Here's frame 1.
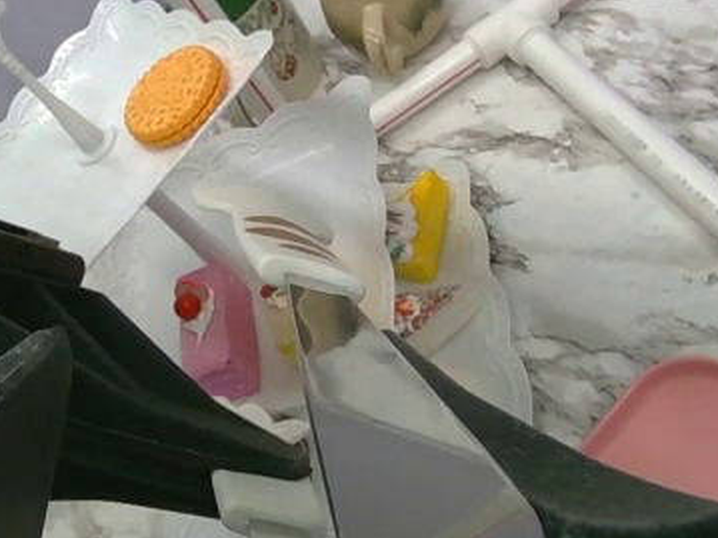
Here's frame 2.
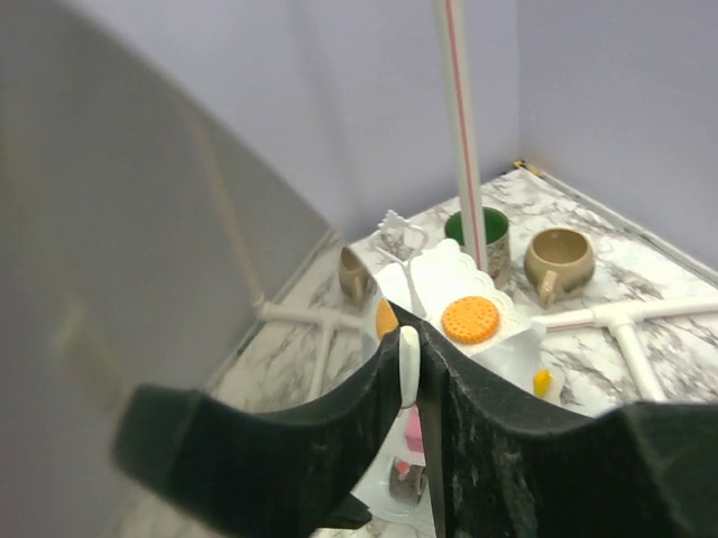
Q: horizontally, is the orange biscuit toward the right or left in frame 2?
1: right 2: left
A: 1
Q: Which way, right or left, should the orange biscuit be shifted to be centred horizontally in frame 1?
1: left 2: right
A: 2
